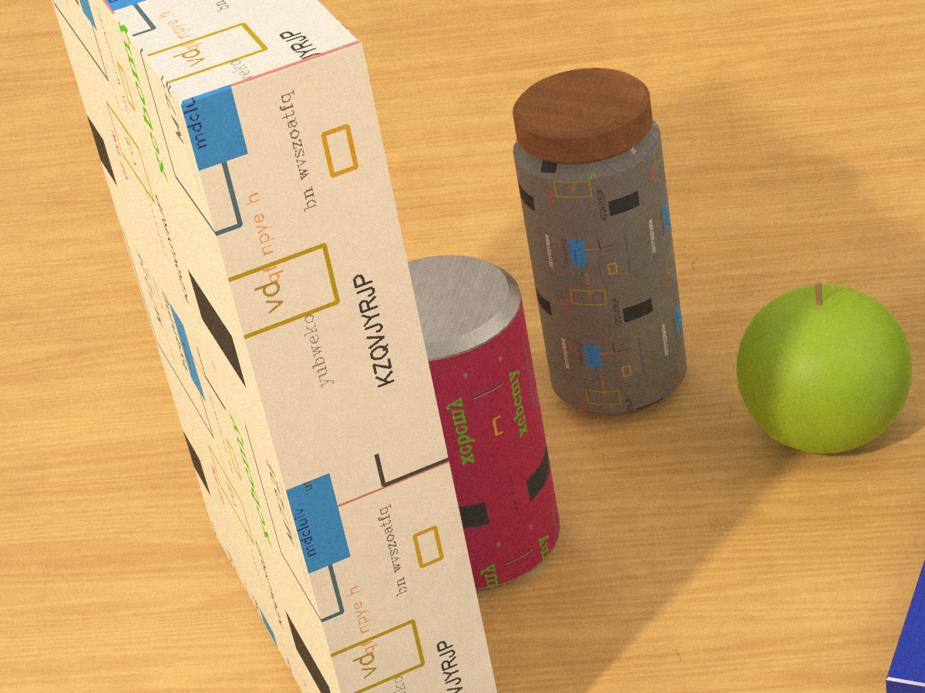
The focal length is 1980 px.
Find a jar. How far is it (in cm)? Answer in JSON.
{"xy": [600, 239], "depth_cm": 80.4}
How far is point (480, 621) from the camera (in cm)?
66.3
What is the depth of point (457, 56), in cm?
116.5
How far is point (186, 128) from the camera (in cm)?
53.2
